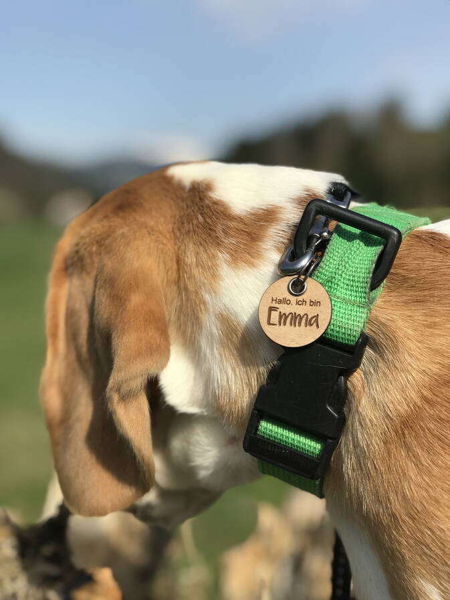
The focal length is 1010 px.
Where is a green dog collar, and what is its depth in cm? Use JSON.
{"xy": [324, 355], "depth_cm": 37.0}
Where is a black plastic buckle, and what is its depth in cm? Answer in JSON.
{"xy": [305, 404], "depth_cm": 37.1}
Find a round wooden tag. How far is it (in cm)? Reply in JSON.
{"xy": [294, 313], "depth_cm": 37.0}
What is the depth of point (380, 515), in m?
0.374
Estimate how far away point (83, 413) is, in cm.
44.0
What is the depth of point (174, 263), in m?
0.412
